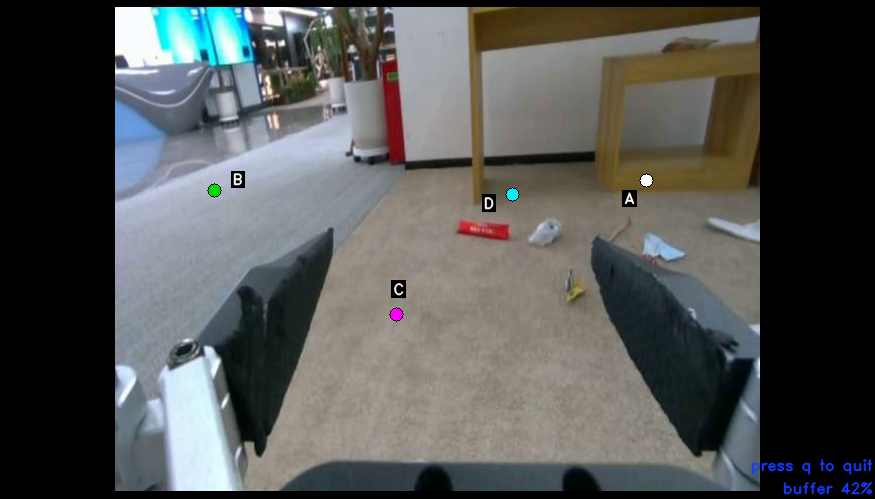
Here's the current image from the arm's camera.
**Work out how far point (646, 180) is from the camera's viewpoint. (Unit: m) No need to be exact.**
roughly 1.6 m

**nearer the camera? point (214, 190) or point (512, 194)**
point (512, 194)

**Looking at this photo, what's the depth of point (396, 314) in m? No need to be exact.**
roughly 1.0 m

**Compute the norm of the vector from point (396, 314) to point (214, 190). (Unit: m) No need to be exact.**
roughly 2.1 m

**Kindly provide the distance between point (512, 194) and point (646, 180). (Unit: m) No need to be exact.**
roughly 0.6 m

